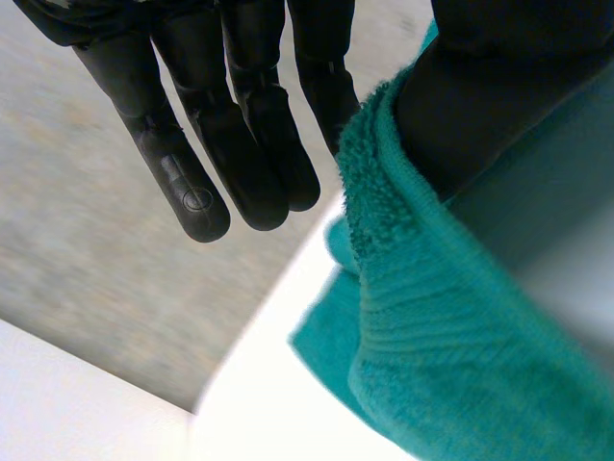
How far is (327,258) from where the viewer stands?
51.9 centimetres

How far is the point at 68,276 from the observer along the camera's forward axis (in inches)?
23.21

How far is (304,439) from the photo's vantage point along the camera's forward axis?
31.0cm

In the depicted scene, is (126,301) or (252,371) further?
(126,301)

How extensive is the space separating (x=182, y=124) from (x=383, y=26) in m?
0.386

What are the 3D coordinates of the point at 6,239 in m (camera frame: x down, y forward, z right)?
(0.013, 0.563, -0.452)

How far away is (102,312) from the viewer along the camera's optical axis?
607 millimetres

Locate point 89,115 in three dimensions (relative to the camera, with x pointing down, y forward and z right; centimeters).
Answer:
(-17.3, 56.7, -32.8)

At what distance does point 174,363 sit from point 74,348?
0.518 feet

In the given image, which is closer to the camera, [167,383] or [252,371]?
[252,371]

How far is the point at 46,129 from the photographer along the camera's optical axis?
55.7 centimetres

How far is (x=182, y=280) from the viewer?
630mm

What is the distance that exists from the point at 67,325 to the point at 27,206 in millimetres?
195

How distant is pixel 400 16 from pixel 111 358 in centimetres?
76.7

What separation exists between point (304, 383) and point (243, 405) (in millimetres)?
137

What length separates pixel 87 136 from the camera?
570 millimetres

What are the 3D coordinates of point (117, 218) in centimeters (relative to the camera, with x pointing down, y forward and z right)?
(-1.8, 59.5, -29.9)

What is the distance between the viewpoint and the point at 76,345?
1.984 feet

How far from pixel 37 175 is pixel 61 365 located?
0.284m

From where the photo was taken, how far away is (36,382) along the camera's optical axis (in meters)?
0.495
